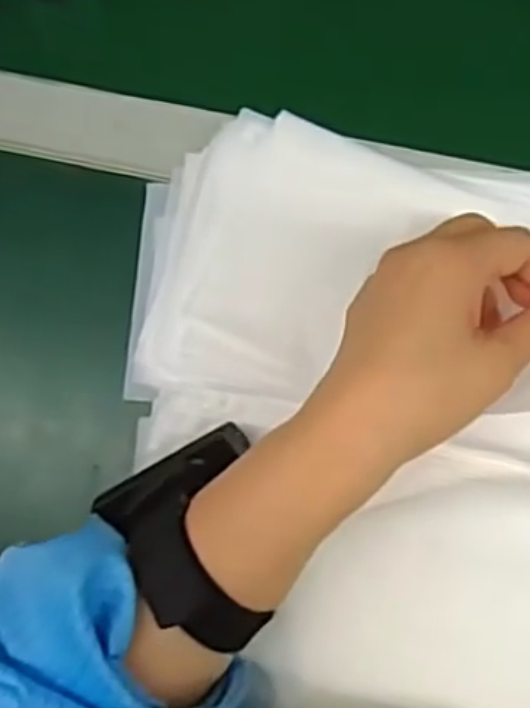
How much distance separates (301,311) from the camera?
0.43 meters

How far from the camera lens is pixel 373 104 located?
0.63m

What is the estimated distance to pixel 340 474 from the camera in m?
0.33

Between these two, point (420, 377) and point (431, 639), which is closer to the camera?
point (420, 377)

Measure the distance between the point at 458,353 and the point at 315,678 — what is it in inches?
6.32

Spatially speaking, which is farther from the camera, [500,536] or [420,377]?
[500,536]

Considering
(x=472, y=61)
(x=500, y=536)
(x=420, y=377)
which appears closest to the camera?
(x=420, y=377)

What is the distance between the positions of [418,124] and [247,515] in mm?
402

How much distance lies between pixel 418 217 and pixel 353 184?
0.04 meters

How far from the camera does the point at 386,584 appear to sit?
39.3 centimetres

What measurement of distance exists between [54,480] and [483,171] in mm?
259

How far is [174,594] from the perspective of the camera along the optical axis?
0.33 m

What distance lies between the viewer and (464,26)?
0.62 meters

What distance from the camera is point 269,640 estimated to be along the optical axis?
39.1cm

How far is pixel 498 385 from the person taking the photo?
33.9 cm

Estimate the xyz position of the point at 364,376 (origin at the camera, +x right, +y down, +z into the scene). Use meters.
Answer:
(0.039, 0.008, 0.332)

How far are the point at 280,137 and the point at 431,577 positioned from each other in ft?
0.72

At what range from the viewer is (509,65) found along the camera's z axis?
62.2 cm

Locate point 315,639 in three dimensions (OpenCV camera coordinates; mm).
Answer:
(23, 123, 391)

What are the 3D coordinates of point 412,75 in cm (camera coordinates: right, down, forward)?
(11.0, -20.7, 63.0)

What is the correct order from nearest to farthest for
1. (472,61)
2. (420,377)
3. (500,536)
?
(420,377), (500,536), (472,61)

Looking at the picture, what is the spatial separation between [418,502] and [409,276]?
0.11 metres
